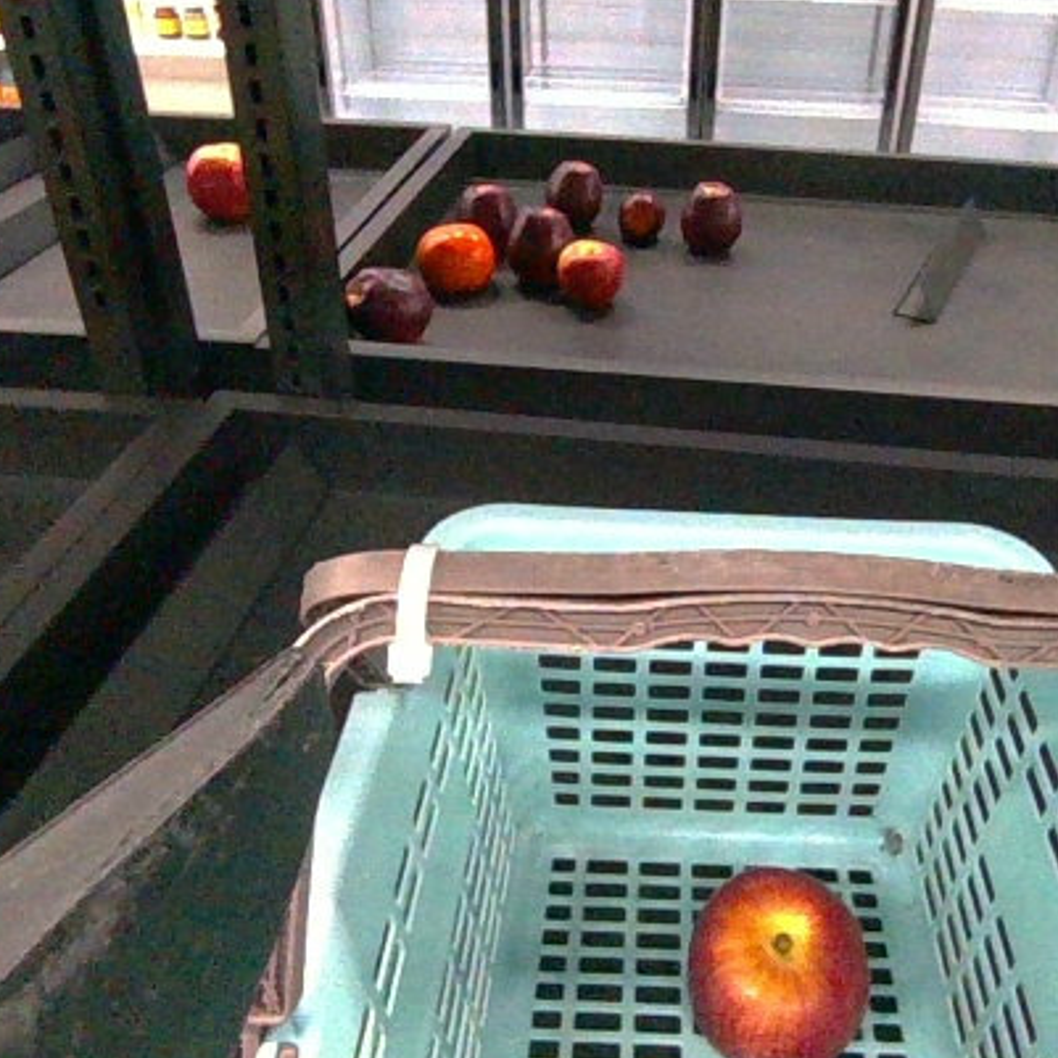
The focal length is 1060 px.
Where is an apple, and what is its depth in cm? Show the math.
Position in the image: (777, 969)
Edges: (692, 974), (869, 974)
Size in pixels = 869 − 692 = 177 px
Actual size ≈ 7.7 cm
Distance = focal length × actual size ÷ size in pixels = 1060 × 7.7 ÷ 177 = 46.1 cm
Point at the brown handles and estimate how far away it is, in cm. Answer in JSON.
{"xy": [790, 608], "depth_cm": 27.7}
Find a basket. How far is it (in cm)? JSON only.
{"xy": [711, 732], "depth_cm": 54.4}
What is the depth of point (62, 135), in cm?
74.4
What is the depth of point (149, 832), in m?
0.07
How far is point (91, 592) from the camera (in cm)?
65.3
